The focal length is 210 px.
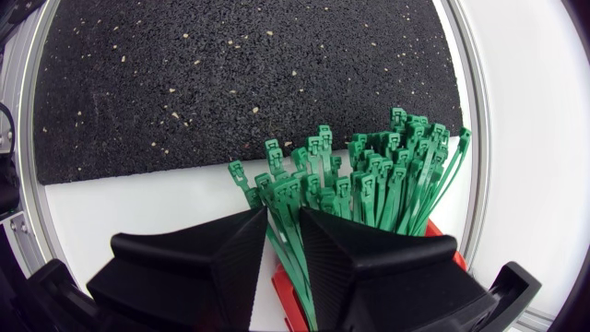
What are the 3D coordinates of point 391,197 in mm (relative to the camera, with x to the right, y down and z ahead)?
(63, 25, 113)

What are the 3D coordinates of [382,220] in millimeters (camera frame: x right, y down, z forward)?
(59, 40, 116)

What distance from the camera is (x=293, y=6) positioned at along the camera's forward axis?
16.6cm

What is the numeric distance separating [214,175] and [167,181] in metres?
0.042

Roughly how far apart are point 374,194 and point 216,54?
15.5cm

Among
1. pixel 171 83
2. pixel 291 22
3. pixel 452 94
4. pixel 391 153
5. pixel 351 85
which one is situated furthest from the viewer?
pixel 452 94

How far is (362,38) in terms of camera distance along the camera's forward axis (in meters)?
0.190

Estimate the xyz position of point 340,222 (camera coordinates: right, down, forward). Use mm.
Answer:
(20, 25, 73)

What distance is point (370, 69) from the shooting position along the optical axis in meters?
0.193

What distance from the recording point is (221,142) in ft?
0.517

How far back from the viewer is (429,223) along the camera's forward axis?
0.477 ft

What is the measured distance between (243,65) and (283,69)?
34 millimetres

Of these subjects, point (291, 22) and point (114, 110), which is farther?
point (291, 22)

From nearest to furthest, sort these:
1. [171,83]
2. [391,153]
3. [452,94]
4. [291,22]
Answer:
[391,153] → [171,83] → [291,22] → [452,94]

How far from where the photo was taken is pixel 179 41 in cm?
14.0

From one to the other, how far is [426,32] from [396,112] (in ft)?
0.774

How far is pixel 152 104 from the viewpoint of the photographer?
0.456 ft

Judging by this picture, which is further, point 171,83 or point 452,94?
point 452,94

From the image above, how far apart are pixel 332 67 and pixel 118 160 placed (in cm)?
20.6

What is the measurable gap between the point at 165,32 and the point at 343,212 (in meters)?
0.194

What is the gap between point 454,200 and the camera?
0.925 ft

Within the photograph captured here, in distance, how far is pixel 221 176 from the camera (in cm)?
16.8

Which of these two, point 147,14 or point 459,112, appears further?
point 459,112
